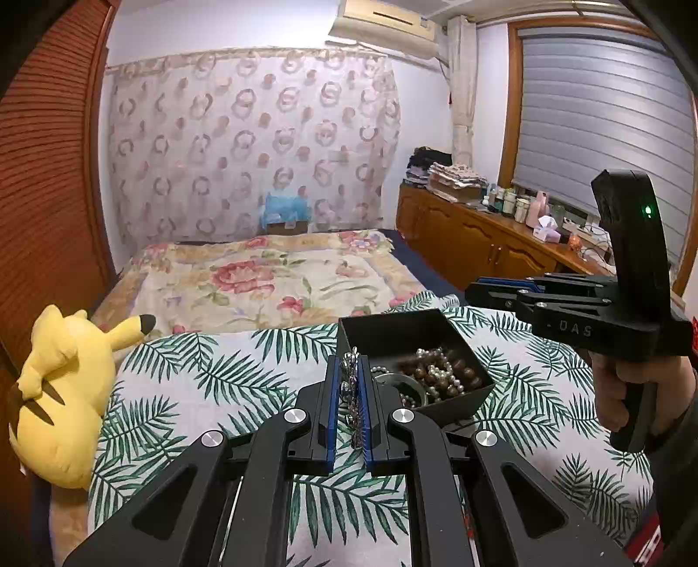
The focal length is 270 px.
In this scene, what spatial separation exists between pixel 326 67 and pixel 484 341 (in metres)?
2.12

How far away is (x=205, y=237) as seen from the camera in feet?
6.01

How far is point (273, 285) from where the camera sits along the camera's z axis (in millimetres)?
998

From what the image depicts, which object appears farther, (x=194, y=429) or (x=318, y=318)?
(x=318, y=318)

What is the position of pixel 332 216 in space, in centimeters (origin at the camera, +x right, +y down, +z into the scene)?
(-13.3, -64.6, 209.9)

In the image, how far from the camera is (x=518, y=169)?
4.946 ft

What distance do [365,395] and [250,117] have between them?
2058 mm

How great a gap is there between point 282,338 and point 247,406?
0.11 meters

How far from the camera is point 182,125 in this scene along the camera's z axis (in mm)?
1334

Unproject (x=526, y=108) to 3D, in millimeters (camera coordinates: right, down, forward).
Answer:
(1272, -1352, 1241)

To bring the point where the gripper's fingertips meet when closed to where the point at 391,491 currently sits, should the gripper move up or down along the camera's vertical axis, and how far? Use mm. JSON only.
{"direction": "down", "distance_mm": 130}

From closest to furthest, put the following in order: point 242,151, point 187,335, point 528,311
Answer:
point 528,311, point 187,335, point 242,151

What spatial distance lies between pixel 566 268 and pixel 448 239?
0.89m

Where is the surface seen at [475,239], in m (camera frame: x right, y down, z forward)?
(0.776, -0.352, 1.494)

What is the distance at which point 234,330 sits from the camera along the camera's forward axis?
0.73m

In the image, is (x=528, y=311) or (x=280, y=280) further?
(x=280, y=280)

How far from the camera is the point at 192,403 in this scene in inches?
9.16

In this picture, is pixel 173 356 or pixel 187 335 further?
pixel 187 335

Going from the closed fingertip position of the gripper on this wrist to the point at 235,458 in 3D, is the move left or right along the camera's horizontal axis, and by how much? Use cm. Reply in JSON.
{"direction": "left", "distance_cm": 3.4}

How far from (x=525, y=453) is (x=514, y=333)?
0.22 metres

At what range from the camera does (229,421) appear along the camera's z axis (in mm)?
225

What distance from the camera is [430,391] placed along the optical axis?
25.6 centimetres

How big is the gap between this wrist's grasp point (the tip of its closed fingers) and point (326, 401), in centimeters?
4.3

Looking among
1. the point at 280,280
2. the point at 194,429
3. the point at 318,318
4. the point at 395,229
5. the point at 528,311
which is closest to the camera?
the point at 528,311

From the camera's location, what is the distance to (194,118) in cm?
134.6

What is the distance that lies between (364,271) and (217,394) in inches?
37.72

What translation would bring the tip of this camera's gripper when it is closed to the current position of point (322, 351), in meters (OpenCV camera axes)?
(-0.032, 0.032, 0.193)
